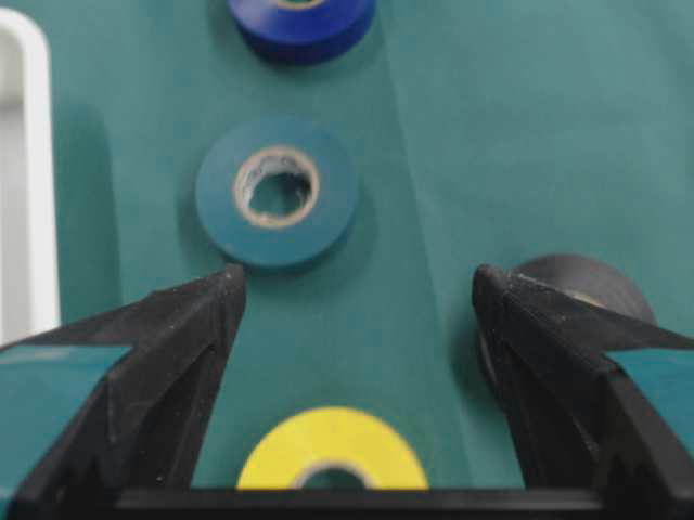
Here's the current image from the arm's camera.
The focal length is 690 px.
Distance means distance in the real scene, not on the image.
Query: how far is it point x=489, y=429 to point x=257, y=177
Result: About 150 mm.
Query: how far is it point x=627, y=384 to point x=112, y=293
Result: About 259 mm.
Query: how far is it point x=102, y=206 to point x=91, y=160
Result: About 25 mm.
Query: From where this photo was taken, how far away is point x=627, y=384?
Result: About 90 mm.
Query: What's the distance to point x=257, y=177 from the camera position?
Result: About 318 mm.
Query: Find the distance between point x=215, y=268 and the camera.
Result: About 310 mm.
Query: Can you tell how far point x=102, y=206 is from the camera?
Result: About 323 mm.
